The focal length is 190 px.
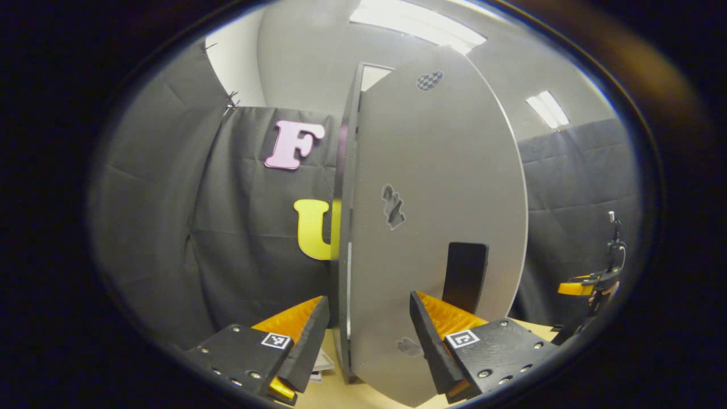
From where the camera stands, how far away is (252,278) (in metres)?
0.664

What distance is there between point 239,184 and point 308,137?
1.530 feet

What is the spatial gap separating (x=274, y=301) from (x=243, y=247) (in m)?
0.332

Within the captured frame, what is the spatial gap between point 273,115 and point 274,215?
0.666 metres

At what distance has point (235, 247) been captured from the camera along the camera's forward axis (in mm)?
655

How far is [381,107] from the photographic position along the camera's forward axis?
288 mm

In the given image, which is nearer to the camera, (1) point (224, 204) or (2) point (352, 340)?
(2) point (352, 340)

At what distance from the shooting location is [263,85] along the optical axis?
1.508 meters

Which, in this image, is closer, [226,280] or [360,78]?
[360,78]

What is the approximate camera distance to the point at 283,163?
2.752ft

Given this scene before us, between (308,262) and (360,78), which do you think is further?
(308,262)

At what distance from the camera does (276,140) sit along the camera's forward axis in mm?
837

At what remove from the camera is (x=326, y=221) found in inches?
34.91

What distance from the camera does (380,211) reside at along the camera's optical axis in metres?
0.260

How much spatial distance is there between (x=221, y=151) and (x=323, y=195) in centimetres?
62.5

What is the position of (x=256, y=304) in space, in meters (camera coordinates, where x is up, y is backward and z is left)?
(-0.529, -0.634, 0.509)

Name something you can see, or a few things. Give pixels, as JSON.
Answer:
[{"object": "black handle", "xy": [465, 271]}]

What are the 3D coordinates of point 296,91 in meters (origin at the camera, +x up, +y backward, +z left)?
(1.677, -1.754, 0.856)
